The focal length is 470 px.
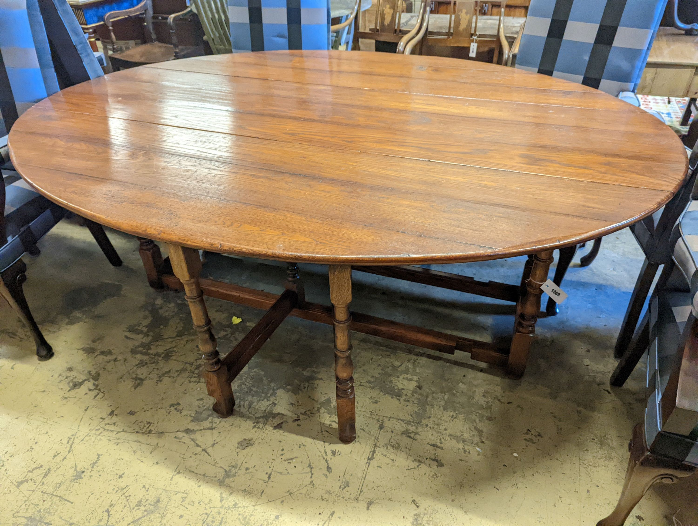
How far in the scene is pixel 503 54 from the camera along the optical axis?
283 cm

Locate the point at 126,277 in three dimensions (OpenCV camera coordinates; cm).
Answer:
(-91, 6, 192)

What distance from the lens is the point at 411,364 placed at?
151 cm

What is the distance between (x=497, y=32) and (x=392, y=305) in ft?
6.96

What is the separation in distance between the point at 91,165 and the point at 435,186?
2.45 ft

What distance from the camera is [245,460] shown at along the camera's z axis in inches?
48.6

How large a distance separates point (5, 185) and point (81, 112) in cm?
44

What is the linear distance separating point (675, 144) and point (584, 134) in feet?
0.64

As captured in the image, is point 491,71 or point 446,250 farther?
point 491,71

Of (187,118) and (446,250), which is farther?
(187,118)

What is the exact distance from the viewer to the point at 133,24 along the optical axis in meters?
4.16

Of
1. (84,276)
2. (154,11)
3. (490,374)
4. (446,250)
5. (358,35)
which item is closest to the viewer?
(446,250)

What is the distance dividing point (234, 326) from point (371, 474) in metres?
0.74

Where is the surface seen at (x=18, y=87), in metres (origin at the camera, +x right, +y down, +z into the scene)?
(-1.15, -0.61, 1.64)

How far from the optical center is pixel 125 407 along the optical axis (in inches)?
54.4

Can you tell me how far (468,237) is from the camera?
2.59ft

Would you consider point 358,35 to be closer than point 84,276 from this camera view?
No

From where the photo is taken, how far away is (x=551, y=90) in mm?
1436

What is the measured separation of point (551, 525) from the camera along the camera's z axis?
1085mm

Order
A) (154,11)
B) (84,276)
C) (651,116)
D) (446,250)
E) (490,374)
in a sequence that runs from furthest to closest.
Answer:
(154,11), (84,276), (490,374), (651,116), (446,250)

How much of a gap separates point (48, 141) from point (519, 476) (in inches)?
56.8

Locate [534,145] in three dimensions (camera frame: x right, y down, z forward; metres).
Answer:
(0.43, -0.27, 1.09)

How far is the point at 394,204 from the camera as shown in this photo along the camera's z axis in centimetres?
88
